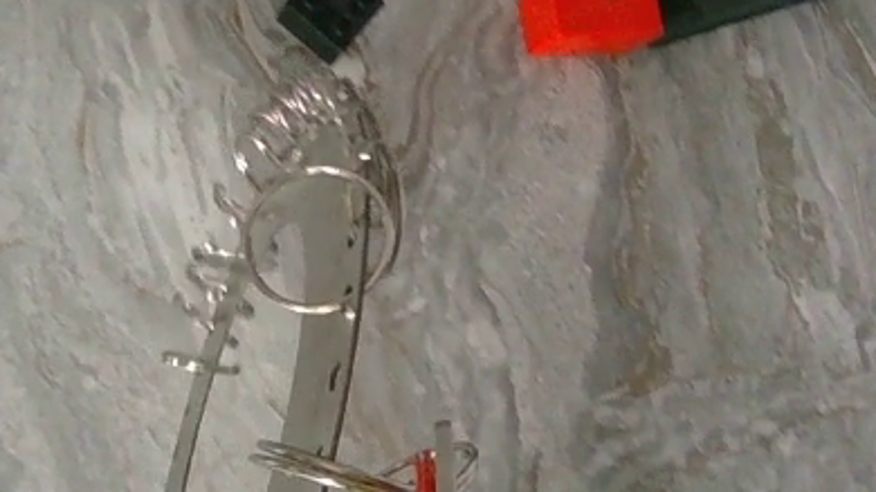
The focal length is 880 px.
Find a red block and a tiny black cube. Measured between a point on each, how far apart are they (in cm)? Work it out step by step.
Red block: at (571, 14), depth ~ 40.1 cm
Tiny black cube: at (331, 5), depth ~ 36.5 cm
Gap across the image ~ 10.6 cm
Depth gap = 40.1 - 36.5 = 3.6 cm
Distance = sqrt(gap across the image**2 + depth gap**2) = sqrt(10.6**2 + 3.6**2) = 11.2 cm
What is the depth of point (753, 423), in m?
0.441
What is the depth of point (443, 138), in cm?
39.8
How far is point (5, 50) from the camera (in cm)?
33.2
